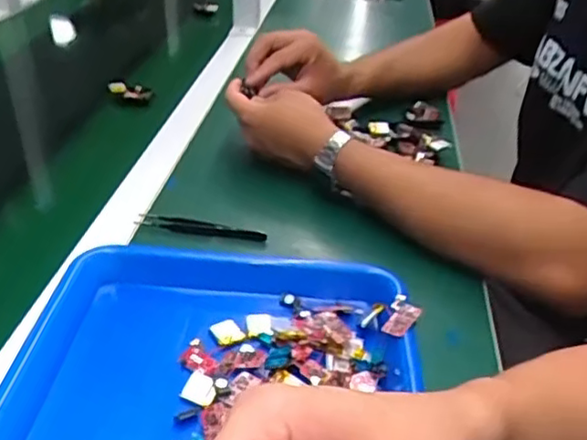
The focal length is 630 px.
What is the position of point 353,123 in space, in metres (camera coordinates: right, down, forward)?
(0.068, -0.109, 0.717)

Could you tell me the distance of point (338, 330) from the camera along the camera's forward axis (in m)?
0.431

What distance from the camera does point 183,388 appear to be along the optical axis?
39.5 centimetres

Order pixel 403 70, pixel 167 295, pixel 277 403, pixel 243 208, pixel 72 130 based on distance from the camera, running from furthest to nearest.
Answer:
pixel 72 130
pixel 403 70
pixel 243 208
pixel 167 295
pixel 277 403

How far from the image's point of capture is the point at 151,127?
1121mm

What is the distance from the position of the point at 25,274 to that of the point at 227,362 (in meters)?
1.161

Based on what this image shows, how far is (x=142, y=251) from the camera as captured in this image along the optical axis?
0.475 metres

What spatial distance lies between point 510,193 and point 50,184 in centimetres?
105.8

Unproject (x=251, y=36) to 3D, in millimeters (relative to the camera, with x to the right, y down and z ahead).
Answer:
(-68, -293, 1006)

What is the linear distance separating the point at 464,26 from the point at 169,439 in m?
0.630

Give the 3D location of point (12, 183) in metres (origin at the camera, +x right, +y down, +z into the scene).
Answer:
(-0.611, -0.080, 1.342)

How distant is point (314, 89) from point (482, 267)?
30.3 cm

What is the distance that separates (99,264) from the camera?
47.0 centimetres

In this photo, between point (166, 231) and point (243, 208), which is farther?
point (243, 208)

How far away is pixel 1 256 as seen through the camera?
142.0 centimetres

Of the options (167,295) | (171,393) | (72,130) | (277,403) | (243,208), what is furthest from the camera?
(72,130)

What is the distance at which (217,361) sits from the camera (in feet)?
1.359

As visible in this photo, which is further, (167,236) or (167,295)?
(167,236)

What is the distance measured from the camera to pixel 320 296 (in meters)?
0.476

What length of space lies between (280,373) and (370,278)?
0.112m

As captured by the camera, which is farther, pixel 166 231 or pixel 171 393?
pixel 166 231

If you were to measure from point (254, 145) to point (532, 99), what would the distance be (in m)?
0.340

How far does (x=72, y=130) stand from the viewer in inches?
47.19
